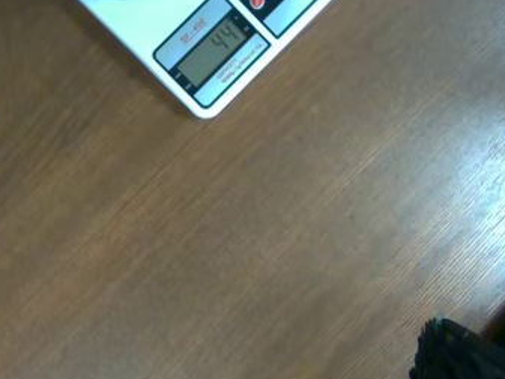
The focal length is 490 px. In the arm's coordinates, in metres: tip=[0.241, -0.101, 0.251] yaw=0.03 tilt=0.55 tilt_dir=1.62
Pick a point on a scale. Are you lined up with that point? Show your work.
Scale: pixel (229, 35)
Where the gripper would land: (201, 248)
Offset right in the picture ≈ 0.019 m
Offset up in the picture ≈ 0.153 m
Picture right, in the arm's axes = (cos(yaw), sin(yaw)) = (cos(0.03), sin(0.03)) = (1.000, 0.030)
Picture up, in the arm's axes = (-sin(yaw), cos(yaw)) = (-0.030, 1.000)
Move = offset right · picture right + offset up · picture up = 0.019 · (1.000, 0.030) + 0.153 · (-0.030, 1.000) = (0.014, 0.154) m
Target = tip + move = (0.241, -0.101) + (0.014, 0.154) = (0.255, 0.053) m
Length of the move = √(0.014² + 0.154²) = 0.155 m
Lined up (within 0.02 m)? 0.155 ≥ 0.02, so no
